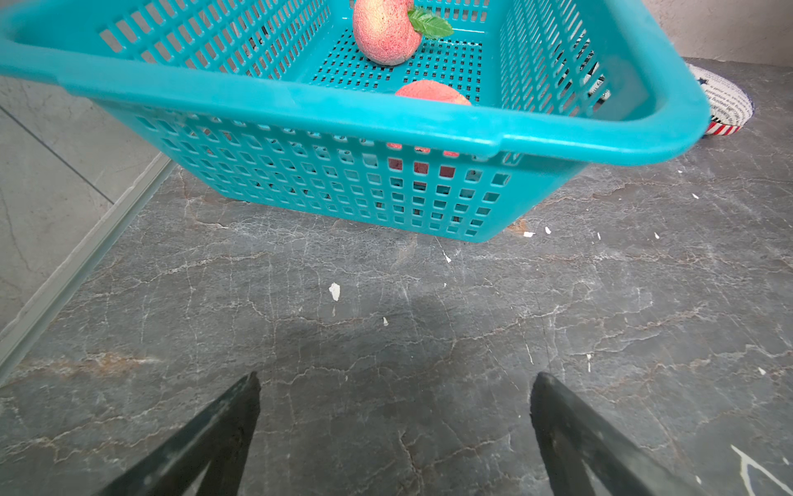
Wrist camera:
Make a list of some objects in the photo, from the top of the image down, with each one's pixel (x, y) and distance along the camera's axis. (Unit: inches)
1. pink peach: [383, 31], 10.0 in
2. teal plastic basket: [276, 103], 3.2 in

